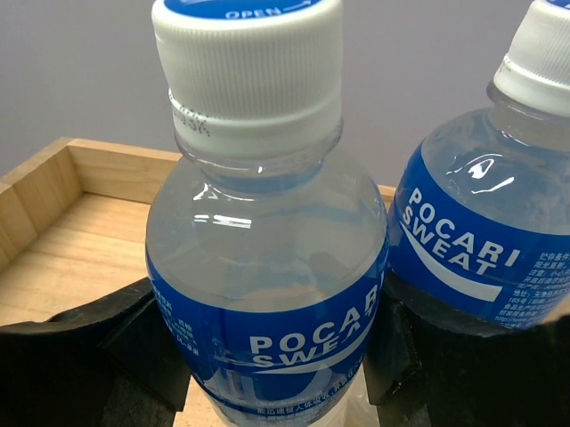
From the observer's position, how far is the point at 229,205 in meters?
0.074

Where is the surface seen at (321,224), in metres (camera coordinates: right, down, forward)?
(0.006, 0.003, 0.074)

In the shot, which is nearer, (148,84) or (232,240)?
(232,240)

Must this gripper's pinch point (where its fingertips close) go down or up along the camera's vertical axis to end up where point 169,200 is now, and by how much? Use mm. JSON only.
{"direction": "up", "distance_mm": 21}

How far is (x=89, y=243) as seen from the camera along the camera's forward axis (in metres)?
0.285

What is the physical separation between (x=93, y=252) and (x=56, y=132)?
351 millimetres

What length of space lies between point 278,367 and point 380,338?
0.032 meters

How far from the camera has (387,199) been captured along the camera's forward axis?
0.281 m

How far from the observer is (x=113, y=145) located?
30.5cm

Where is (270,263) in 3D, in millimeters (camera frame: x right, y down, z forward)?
(-4, 11, 71)

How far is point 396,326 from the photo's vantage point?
8.0 cm

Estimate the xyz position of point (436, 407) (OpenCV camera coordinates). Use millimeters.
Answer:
(27, 36, 64)

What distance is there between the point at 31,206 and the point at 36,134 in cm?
34.2

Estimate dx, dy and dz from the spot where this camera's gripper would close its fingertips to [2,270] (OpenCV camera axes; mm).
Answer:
(-211, 26, 109)

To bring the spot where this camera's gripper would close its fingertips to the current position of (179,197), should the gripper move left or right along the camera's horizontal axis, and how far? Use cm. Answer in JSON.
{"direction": "left", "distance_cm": 2.0}

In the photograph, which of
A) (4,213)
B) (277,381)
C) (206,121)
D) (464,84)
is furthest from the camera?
(464,84)

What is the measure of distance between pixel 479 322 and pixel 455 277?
3.9 centimetres

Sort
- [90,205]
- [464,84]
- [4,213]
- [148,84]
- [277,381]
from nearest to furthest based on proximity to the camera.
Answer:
[277,381] → [4,213] → [90,205] → [464,84] → [148,84]

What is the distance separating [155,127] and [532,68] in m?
0.477

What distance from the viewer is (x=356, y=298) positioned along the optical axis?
78 millimetres

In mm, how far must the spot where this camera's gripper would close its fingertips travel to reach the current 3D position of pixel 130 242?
190

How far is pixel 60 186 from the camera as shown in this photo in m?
0.301

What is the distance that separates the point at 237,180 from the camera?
71 mm

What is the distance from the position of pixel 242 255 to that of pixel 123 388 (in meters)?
0.040

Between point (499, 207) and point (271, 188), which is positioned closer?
point (271, 188)

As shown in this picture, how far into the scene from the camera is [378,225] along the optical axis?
0.278 ft

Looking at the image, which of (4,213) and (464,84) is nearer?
(4,213)
